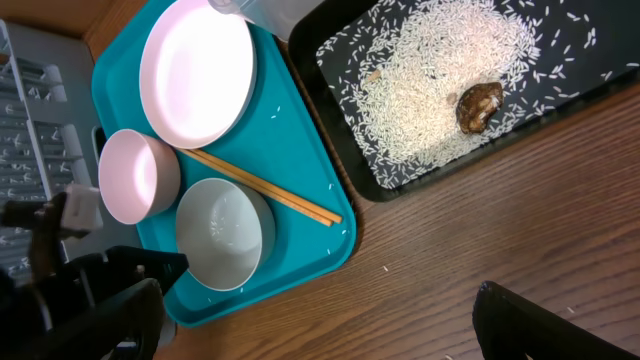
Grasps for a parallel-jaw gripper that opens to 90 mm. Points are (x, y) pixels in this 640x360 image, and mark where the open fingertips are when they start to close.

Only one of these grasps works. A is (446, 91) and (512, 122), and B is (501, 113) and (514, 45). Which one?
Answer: A

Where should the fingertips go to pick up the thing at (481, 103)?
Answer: [[446, 107], [516, 110]]

